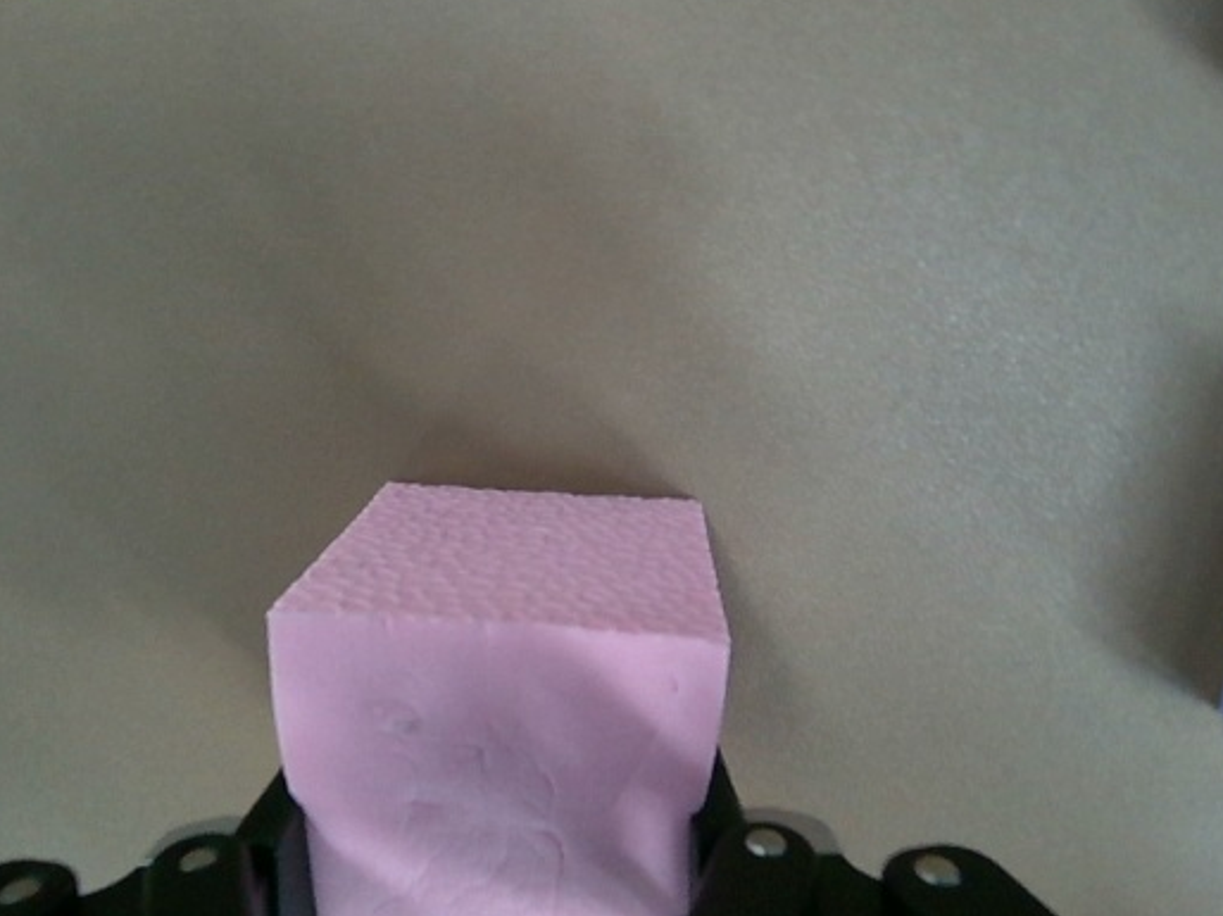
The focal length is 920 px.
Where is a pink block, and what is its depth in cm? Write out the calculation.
Location: (503, 660)
Edges: (279, 738), (715, 738)
Apparent size = 715 - 279 = 436 px
Actual size ≈ 5.7 cm
Depth = focal length * actual size / apparent size = 920 * 5.7 / 436 = 12.0 cm
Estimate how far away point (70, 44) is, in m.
0.158
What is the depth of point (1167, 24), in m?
0.144
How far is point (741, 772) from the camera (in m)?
0.180
